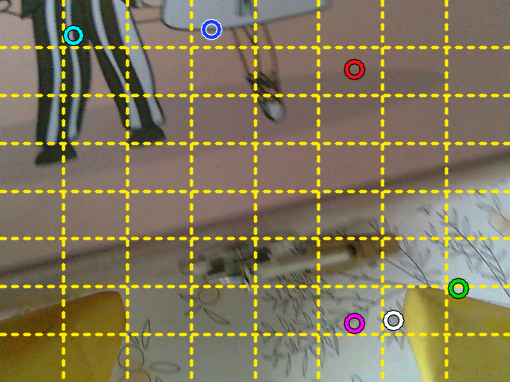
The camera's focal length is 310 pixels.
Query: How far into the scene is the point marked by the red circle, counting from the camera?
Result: The picture puts the point marked by the red circle at a depth of 2.4 in.
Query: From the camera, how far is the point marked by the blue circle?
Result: The distance between the camera and the point marked by the blue circle comes out to 2.4 in.
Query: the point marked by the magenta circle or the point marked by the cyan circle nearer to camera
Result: Between the point marked by the magenta circle and the point marked by the cyan circle, the one closer to the camera is the point marked by the cyan circle.
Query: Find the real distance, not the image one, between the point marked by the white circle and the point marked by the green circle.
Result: The distance of the point marked by the white circle from the point marked by the green circle is about 1.4 in.
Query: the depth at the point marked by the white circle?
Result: The picture puts the point marked by the white circle at a depth of 5.2 in.
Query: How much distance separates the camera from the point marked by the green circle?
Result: The z-distance from the camera to the point marked by the green circle is 5.5 in.
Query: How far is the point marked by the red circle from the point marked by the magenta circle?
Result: The estimated distance from the point marked by the magenta circle to the point marked by the red circle is 4.2 in.
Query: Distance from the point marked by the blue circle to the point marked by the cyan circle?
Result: distance from the point marked by the cyan circle to the point marked by the blue circle is roughly 1.0 in
